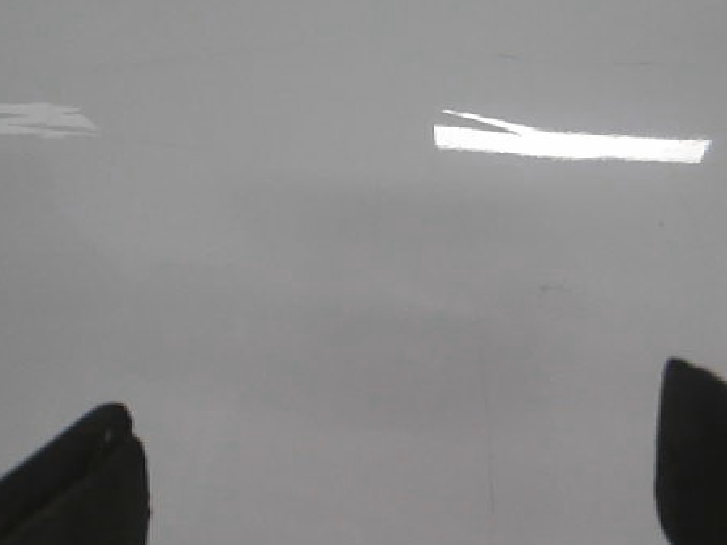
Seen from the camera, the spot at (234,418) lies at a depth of 37.5 cm.
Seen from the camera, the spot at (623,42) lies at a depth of 32.4 cm.
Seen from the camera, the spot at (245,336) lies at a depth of 36.9 cm.
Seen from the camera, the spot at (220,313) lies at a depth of 37.0 cm.
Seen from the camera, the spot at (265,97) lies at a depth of 35.4 cm.
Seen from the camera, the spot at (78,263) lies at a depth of 38.0 cm.
